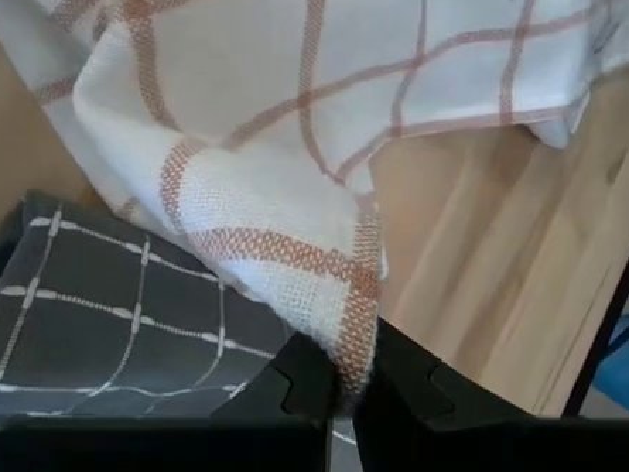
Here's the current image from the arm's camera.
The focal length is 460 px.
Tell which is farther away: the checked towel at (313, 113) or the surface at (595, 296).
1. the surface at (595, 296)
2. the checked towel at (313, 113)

1.

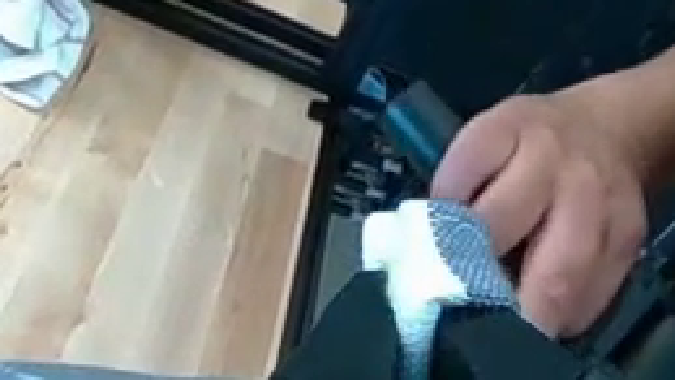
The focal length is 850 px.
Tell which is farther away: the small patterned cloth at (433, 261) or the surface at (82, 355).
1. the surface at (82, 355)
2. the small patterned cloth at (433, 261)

1.

